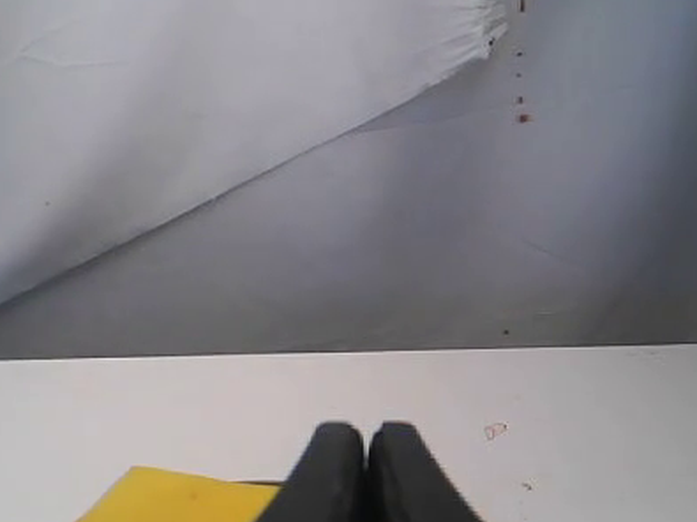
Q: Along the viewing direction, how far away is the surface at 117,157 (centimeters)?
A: 78.8 cm
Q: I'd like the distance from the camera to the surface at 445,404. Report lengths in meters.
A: 0.617 m
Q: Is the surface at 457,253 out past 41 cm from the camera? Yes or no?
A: yes
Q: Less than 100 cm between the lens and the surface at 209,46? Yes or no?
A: yes
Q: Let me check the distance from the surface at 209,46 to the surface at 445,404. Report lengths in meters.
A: 0.371 m
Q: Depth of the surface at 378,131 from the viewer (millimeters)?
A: 790 mm
